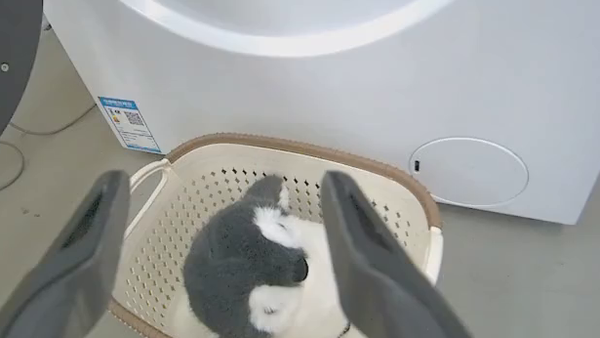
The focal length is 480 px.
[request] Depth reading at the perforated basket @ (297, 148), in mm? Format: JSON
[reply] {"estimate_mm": 524}
